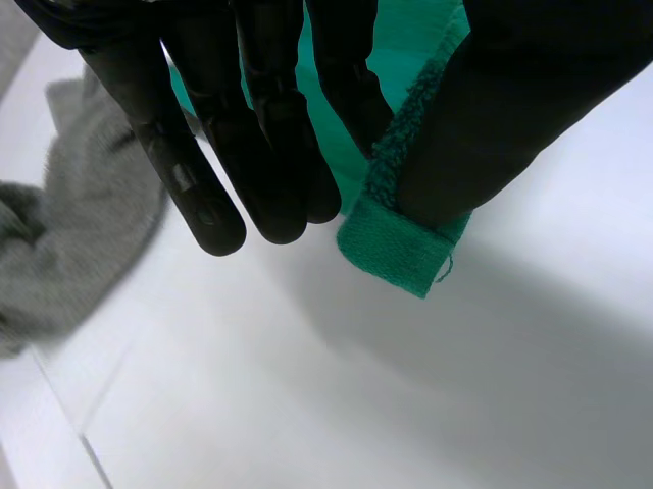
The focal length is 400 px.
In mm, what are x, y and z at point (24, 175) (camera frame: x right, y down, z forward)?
(-386, -92, 506)

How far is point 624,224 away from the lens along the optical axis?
0.199 meters

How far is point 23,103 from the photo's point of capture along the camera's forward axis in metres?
0.564

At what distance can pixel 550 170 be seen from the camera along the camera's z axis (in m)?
0.215

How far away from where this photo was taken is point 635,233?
0.646 feet

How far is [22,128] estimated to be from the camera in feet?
1.786

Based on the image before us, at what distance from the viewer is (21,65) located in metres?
0.592

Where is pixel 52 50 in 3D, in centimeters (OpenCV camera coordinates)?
(-39.1, -28.2, 56.5)

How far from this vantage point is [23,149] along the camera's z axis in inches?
20.66

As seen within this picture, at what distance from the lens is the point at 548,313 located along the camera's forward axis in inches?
8.26

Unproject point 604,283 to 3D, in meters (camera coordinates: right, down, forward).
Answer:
(0.140, 0.018, 0.200)

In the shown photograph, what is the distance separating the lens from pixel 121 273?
0.349 meters
